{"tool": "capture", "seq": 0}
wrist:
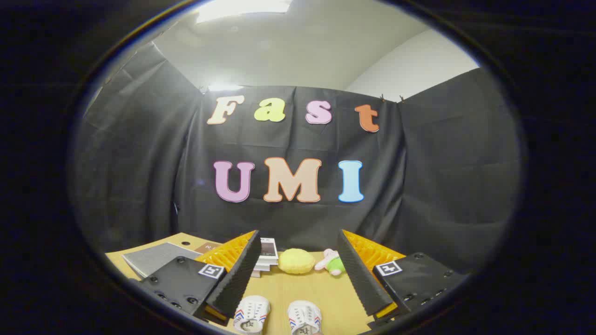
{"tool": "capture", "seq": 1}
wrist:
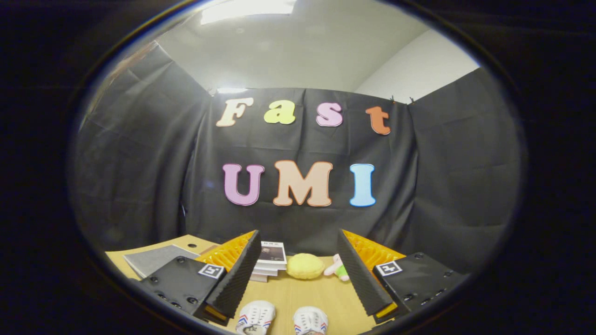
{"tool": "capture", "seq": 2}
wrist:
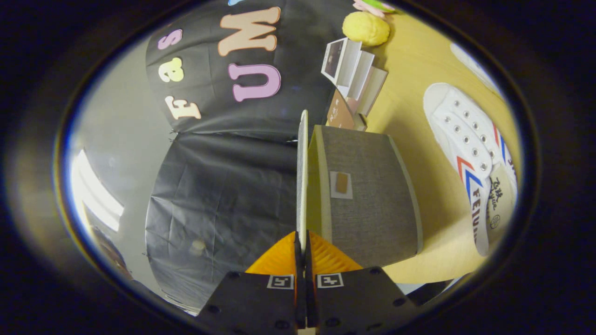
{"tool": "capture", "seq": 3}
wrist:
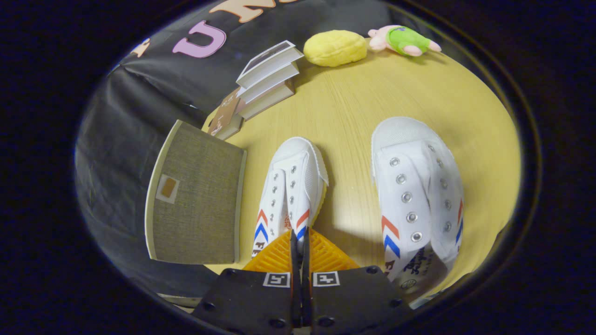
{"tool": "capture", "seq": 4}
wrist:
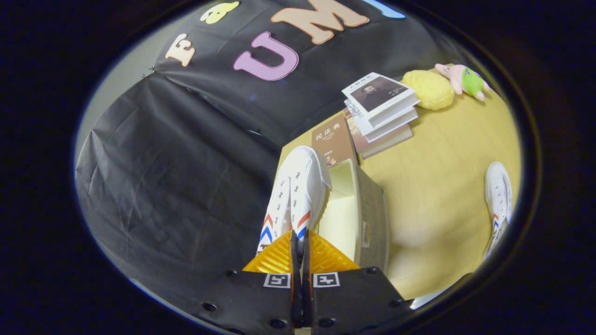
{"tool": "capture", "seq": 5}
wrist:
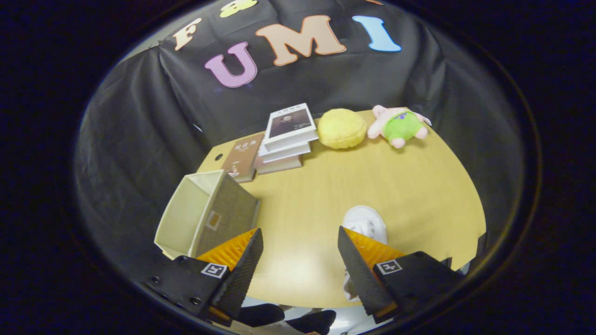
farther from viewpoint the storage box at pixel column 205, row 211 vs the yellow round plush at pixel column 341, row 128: yellow round plush
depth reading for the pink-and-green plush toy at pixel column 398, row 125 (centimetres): 38.4
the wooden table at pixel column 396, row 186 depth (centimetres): 34.4
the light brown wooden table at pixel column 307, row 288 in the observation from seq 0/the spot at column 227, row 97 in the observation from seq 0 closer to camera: light brown wooden table at pixel column 307, row 288 in the observation from seq 0
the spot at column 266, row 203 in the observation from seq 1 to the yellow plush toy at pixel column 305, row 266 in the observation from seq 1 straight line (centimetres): 58.5
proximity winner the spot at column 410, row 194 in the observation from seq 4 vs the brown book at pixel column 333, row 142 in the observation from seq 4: spot at column 410, row 194 in the observation from seq 4
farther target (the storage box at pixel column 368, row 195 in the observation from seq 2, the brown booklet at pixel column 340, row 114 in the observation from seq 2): brown booklet
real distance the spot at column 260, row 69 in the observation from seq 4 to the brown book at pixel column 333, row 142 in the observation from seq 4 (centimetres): 64.4
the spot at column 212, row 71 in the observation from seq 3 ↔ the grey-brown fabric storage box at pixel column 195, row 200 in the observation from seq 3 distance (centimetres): 88.5
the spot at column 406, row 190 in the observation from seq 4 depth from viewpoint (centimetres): 29.5
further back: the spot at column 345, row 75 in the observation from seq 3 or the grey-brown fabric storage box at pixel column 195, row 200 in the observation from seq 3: spot at column 345, row 75 in the observation from seq 3
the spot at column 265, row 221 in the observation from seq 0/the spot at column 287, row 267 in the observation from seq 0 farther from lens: spot at column 265, row 221 in the observation from seq 0
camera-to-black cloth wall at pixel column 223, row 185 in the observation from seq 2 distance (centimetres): 90.6
